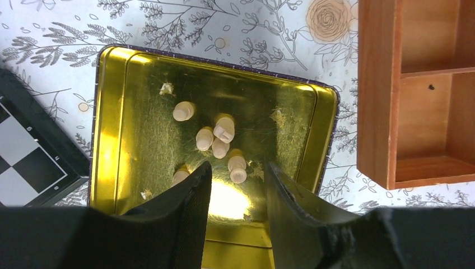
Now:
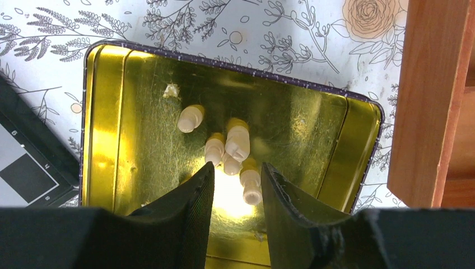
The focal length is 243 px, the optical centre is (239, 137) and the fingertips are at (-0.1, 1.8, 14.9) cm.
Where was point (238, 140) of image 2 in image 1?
[224, 125]
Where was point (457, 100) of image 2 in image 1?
[396, 84]
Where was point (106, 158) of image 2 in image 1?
[110, 150]
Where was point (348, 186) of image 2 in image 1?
[318, 166]
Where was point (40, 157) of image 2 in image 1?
[51, 150]
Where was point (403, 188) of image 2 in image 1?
[368, 165]
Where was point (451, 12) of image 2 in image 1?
[385, 17]
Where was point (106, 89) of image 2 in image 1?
[112, 88]
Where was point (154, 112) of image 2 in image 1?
[152, 108]
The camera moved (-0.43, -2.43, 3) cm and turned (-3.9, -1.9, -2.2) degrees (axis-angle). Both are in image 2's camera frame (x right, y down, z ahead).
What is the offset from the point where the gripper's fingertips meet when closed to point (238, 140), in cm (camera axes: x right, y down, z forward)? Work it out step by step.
Same point in image 1: (224, 125)
Lens distortion: small
With the camera's turn undone = (224, 125) rotated by (3.9, 1.9, 2.2) degrees = (233, 108)
Parallax in y = 108 - 140 = -32 px
Pixels from centre = 108 - 137 = -29 px
Depth = (focal length · move down - pixels from centre · move ahead) / parallax = (243 · (-2.43) - (-29) · 3) / (-32) = (-590.49 - (-87)) / (-32) = -503.49 / (-32) = 15.7 cm
Right of the camera = (x - centre x) · depth / focal length = (238 - 239) · 15.7 / 243 = -0.1 cm
Down from the camera = (y - centre y) · depth / focal length = (140 - 137) · 15.7 / 243 = 0.2 cm
From the fingertips = (right, down, depth) - fingertips = (-0.1, 0.2, 15.7) - (-0.1, 1.8, 14.9) = (0.0, -1.6, 0.8) cm
If I closed now, would that point be between the fingertips? no
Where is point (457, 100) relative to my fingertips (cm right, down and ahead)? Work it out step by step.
Same point in image 1: (396, 84)
Lens distortion: small
With the camera's turn undone = (396, 84) rotated by (3.9, 1.9, 2.2) degrees = (413, 71)
Parallax in x = 413 - 457 = -44 px
Pixels from centre = 413 - 239 = 174 px
Depth = (focal length · move right - pixels from centre · move ahead) / parallax = (243 · (-0.43) - 174 · 3) / (-44) = (-104.49 - 522) / (-44) = -626.49 / (-44) = 14.2 cm
Right of the camera ≈ 12.9 cm
Down from the camera ≈ -2.2 cm
From the fingertips = (right, down, depth) - fingertips = (12.9, -2.2, 14.2) - (-0.1, 1.8, 14.9) = (13.0, -4.0, -0.7) cm
If I closed now, would that point be between the fingertips? no
